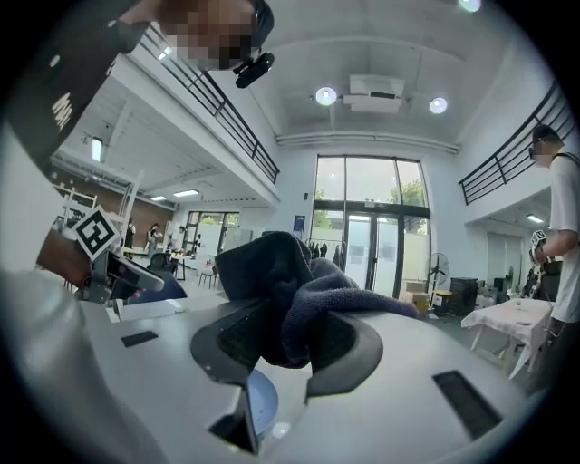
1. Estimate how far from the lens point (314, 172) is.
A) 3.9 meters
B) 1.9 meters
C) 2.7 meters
A
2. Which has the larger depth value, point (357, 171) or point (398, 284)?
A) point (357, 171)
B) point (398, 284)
A
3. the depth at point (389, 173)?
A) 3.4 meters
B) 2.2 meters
A
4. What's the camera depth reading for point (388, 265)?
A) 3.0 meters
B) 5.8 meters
A
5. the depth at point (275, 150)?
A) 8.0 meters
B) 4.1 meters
B
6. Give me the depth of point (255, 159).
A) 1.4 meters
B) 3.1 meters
B
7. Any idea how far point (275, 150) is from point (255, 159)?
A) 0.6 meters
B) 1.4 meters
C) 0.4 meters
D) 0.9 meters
B
